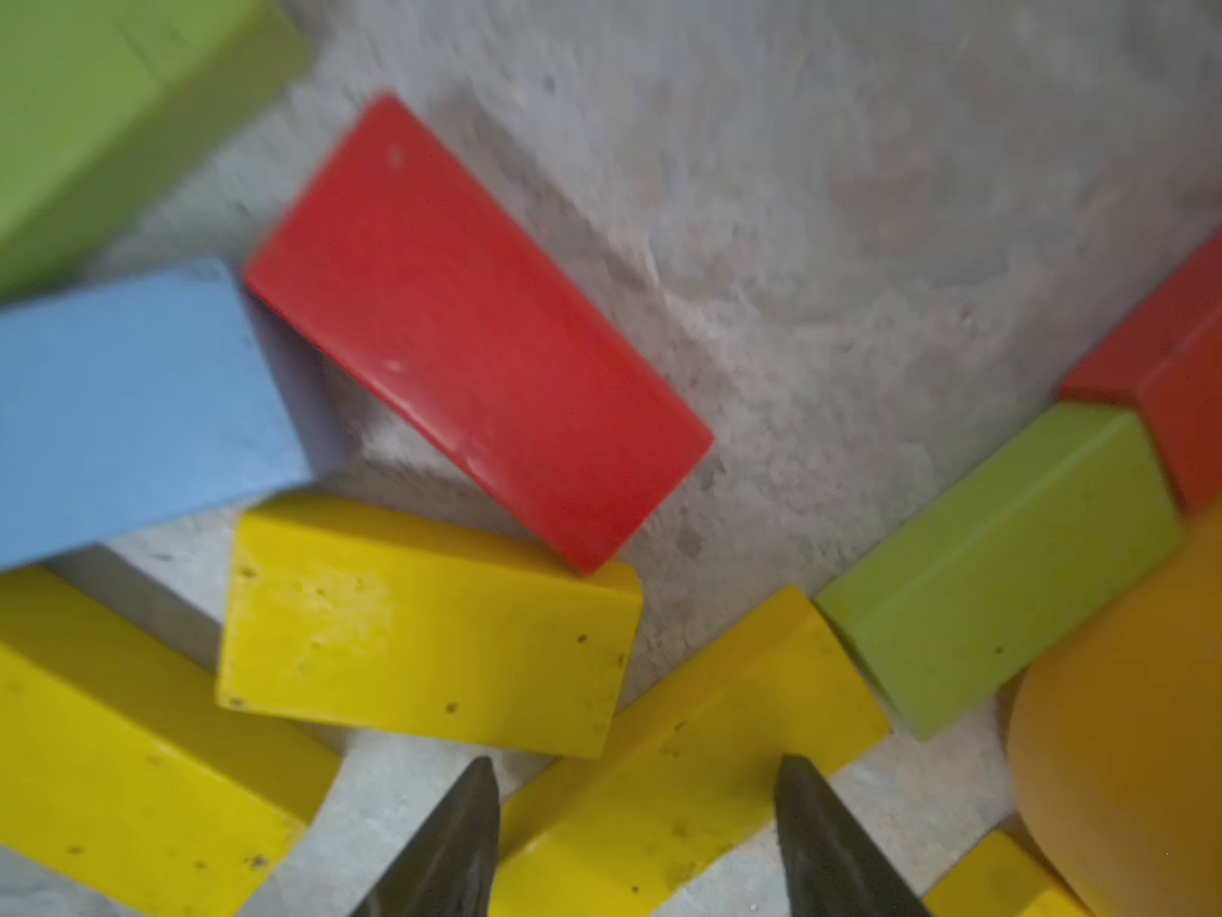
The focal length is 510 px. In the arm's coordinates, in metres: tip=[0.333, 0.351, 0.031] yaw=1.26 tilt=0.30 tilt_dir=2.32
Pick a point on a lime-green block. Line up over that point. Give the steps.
Lime-green block: at (1058, 523)
Where the gripper would land: (640, 778)
Error right in the picture ~ 0.073 m
Error up in the picture ~ 0.044 m
Picture right, in the arm's axes = (cos(yaw), sin(yaw)) = (cos(1.26), sin(1.26)) = (0.306, 0.952)
Picture up, in the arm's axes = (-sin(yaw), cos(yaw)) = (-0.952, 0.306)
Move = error right * picture right + error up * picture up = 0.073 * (0.306, 0.952) + 0.044 * (-0.952, 0.306) = (-0.020, 0.083) m
Goal = tip + move = (0.333, 0.351) + (-0.020, 0.083) = (0.313, 0.434) m
Length of the move = sqrt((-0.020)**2 + 0.083**2) = 0.085 m
Lined up to begin with (within 0.02 m)? 0.085 >= 0.02, so no
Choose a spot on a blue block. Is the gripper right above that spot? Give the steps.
Blue block: at (126, 406)
Where the gripper would land: (640, 778)
Error right in the picture ~ -0.068 m
Error up in the picture ~ 0.065 m
Picture right, in the arm's axes = (cos(yaw), sin(yaw)) = (cos(1.26), sin(1.26)) = (0.306, 0.952)
Picture up, in the arm's axes = (-sin(yaw), cos(yaw)) = (-0.952, 0.306)
Move = error right * picture right + error up * picture up = -0.068 * (0.306, 0.952) + 0.065 * (-0.952, 0.306) = (-0.083, -0.045) m
Goal = tip + move = (0.333, 0.351) + (-0.083, -0.045) = (0.250, 0.306) m
Length of the move = sqrt((-0.083)**2 + (-0.045)**2) = 0.094 m
Lined up (within 0.02 m)? 0.094 >= 0.02, so no
